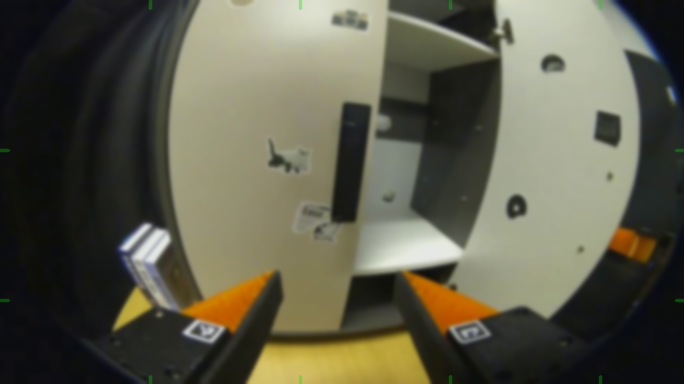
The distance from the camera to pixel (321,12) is 19 centimetres.
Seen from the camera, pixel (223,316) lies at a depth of 8 centimetres.
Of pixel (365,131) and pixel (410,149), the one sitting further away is pixel (410,149).
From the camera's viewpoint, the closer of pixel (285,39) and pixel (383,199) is pixel (285,39).
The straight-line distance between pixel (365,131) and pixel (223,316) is 21 centimetres.
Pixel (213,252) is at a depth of 28 centimetres.
